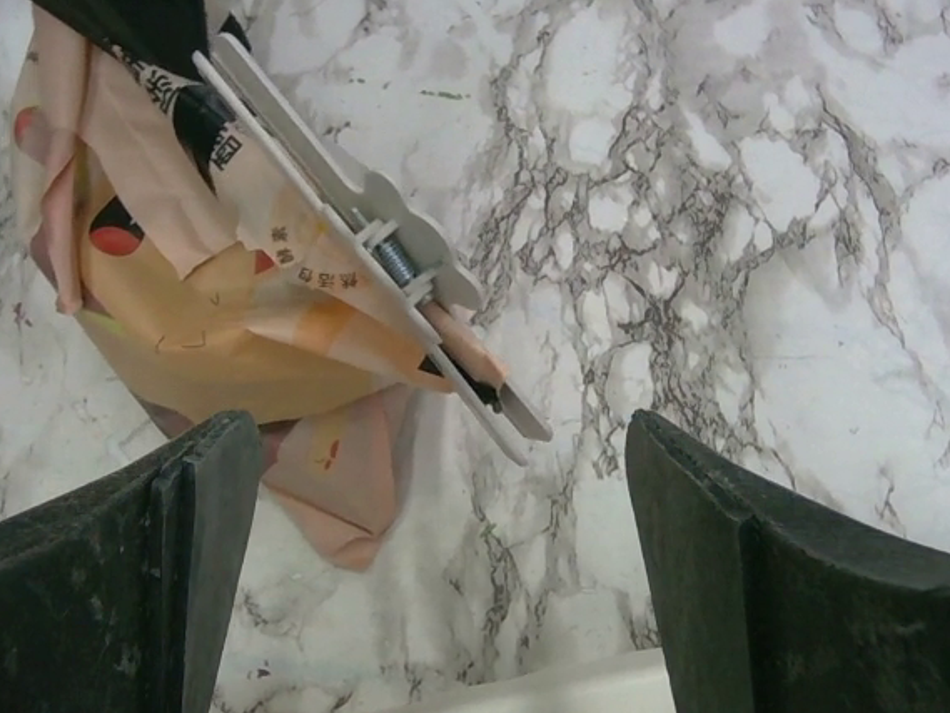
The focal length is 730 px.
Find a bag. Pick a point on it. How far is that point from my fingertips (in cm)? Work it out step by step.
Where the fingertips would meet: pixel (441, 427), depth: about 14.9 cm
Bag: pixel (224, 313), depth: about 24.3 cm
Forward = object depth - fingertip depth = 24.3 - 14.9 = 9.4 cm
Right of the fingertips: about -7.6 cm
Down from the fingertips: about -2.6 cm
Straight-line distance = sqrt(forward^2 + right^2 + down^2) = sqrt(9.4^2 + (-7.6)^2 + (-2.6)^2) = 12.4 cm
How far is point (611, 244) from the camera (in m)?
0.370
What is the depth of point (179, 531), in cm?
10.7
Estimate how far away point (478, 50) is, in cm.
41.0
